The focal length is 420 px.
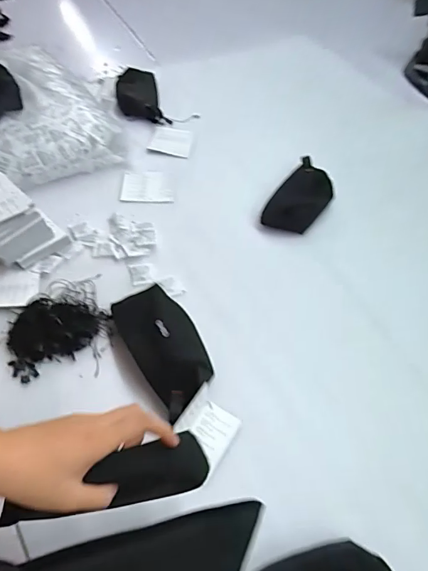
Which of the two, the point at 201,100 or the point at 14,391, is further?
the point at 201,100

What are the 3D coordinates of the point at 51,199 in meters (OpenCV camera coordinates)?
(-0.305, -0.161, 0.788)

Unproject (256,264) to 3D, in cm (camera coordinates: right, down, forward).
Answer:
(7.3, -3.6, 71.4)

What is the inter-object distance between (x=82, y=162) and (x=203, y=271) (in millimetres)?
352

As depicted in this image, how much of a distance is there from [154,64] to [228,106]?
284 millimetres

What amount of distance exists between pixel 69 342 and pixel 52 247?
0.636ft

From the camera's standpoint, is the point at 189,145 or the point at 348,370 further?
the point at 189,145

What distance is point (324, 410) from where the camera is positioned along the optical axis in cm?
63.1

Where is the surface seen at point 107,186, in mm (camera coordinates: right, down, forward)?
(-211, -196, 833)

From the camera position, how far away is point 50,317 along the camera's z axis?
591 mm

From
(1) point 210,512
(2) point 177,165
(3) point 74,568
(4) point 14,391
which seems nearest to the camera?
(3) point 74,568

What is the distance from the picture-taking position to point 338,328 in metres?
0.69

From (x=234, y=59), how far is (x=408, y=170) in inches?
24.21

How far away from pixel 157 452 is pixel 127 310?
26.4cm

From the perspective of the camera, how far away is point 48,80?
916 millimetres

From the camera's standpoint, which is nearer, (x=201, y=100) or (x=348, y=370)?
(x=348, y=370)

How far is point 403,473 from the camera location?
0.60m

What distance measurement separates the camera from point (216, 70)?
1.26 metres

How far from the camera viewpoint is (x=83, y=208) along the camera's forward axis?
78.9cm

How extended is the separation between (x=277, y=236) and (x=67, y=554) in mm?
583

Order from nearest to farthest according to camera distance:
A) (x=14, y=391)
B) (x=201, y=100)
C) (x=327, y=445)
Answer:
(x=14, y=391) < (x=327, y=445) < (x=201, y=100)

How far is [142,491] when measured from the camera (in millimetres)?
408

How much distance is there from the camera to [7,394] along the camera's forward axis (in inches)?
21.52
